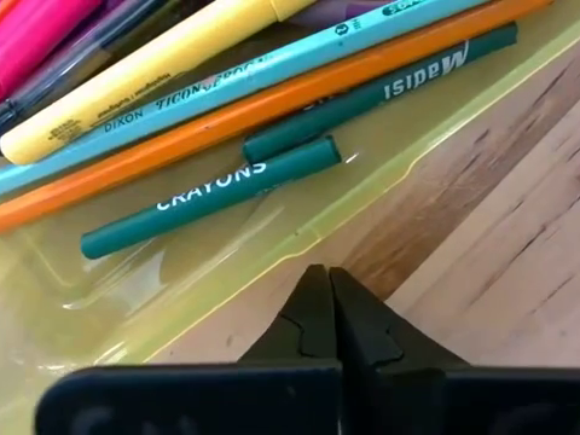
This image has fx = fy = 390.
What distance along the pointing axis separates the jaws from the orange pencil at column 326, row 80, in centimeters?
0.7 centimeters
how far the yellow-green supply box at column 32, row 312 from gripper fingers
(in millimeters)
96 millimeters
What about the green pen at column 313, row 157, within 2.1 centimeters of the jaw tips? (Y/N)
N
